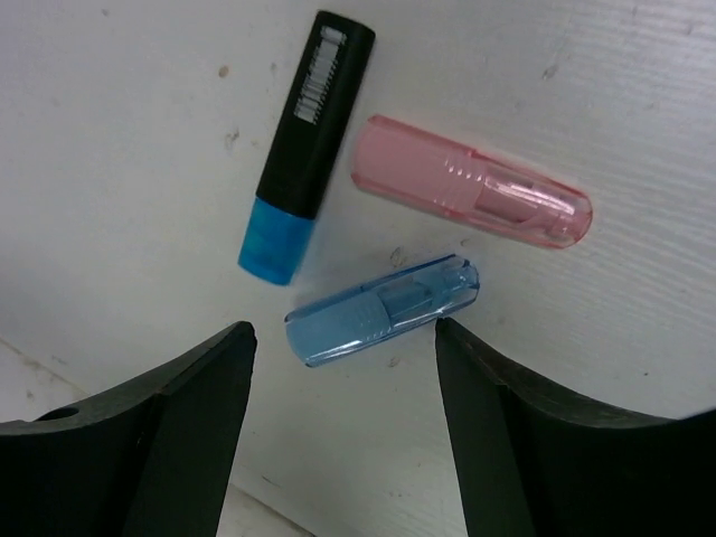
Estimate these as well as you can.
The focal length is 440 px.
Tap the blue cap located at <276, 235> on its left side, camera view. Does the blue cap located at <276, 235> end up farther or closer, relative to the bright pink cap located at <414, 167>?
closer

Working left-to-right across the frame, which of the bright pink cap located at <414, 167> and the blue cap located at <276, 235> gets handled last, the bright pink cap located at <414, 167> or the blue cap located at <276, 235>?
the bright pink cap

